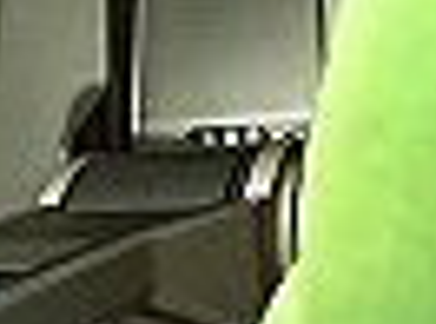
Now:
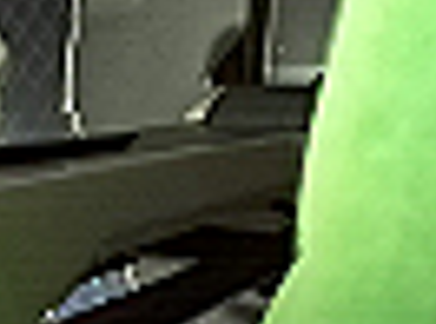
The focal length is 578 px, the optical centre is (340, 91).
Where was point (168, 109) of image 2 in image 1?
[25, 180]
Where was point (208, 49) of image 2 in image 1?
[68, 109]
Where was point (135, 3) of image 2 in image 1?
out of view
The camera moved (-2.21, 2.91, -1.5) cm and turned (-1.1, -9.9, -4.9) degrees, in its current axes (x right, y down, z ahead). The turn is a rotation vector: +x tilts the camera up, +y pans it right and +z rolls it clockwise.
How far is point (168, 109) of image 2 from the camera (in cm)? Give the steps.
Same point in image 1: (25, 180)
Lens distortion: small
With the camera's turn undone = (25, 180) rotated by (1.1, 9.9, 4.9) degrees = (140, 141)
Shift in y = 141 − 109 = 32 px
Pixels from centre = 141 − 91 = 50 px
Depth = (focal length × move down − pixels from centre × move ahead) ÷ shift = (578 × 2.91 − 50 × (-1.5)) ÷ 32 = (1681.98 − (-75)) ÷ 32 = 1756.98 ÷ 32 = 54.9 cm
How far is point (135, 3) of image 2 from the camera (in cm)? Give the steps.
Same point in image 1: out of view, so can't triangulate
Estimated depth ≈ 58.1 cm
